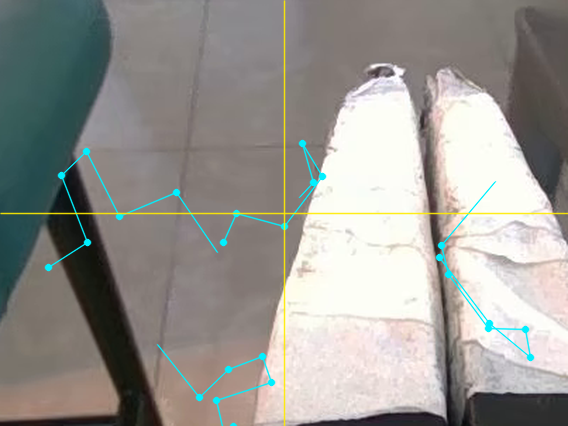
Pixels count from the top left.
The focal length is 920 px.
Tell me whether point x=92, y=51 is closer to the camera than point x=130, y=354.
yes

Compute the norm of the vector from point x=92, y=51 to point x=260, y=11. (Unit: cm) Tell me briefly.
The estimated distance from point x=260, y=11 to point x=92, y=51 is 135.2 cm.

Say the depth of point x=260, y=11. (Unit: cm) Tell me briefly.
The z-distance from the camera to point x=260, y=11 is 191.5 cm.

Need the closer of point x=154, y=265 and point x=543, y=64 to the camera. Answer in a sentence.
Measured from the camera, the closer of point x=154, y=265 and point x=543, y=64 is point x=543, y=64.

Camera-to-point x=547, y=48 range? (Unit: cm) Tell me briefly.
The picture puts point x=547, y=48 at a depth of 61.3 cm.

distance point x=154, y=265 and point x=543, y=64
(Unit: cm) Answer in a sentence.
The segment joining point x=154, y=265 and point x=543, y=64 has a length of 82.1 cm.

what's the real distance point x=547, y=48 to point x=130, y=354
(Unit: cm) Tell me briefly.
The distance of point x=547, y=48 from point x=130, y=354 is about 47.3 cm.

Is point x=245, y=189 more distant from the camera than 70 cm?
yes

